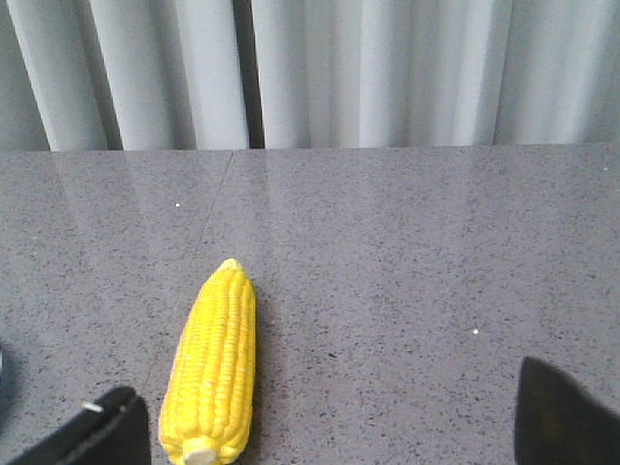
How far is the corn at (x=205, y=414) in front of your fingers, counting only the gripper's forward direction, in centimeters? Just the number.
15.6

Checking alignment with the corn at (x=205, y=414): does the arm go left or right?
left

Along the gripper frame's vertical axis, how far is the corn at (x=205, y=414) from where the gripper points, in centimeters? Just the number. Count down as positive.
10.7

